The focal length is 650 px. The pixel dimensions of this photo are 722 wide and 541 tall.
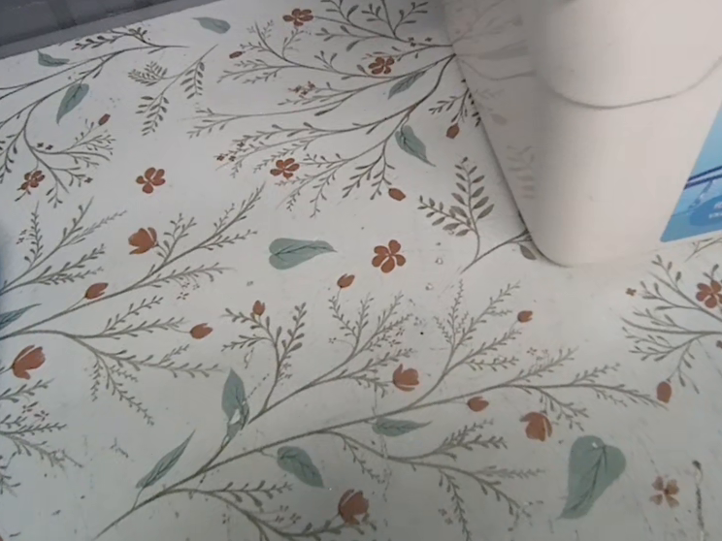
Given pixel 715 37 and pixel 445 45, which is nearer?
pixel 715 37

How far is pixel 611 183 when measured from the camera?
236 mm

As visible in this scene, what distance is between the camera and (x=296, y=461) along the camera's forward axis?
0.26m

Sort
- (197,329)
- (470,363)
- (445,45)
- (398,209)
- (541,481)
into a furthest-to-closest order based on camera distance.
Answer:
(445,45) → (398,209) → (197,329) → (470,363) → (541,481)

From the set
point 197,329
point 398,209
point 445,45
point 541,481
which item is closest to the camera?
point 541,481

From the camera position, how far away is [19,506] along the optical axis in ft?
0.88

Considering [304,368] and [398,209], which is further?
[398,209]

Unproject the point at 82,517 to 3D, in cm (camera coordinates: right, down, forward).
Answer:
(-10.9, 9.0, 26.2)

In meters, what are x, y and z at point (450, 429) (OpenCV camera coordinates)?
(0.036, 0.059, 0.261)

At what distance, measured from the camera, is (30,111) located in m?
0.41

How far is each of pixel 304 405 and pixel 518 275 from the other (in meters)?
0.11

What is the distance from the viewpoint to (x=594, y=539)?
9.15 inches

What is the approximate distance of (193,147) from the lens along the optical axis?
369 millimetres

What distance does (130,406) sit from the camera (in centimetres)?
28.5

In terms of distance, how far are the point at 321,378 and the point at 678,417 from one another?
0.470 feet

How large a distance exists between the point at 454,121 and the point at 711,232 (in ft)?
0.46

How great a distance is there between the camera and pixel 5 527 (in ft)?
0.86

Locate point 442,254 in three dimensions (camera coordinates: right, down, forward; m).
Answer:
(0.039, -0.007, 0.307)

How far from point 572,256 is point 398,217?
3.42 inches

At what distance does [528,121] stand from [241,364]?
0.15 meters

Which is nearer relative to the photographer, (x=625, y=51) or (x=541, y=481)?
(x=625, y=51)

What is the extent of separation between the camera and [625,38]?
0.590 feet

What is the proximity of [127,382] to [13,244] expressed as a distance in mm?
113
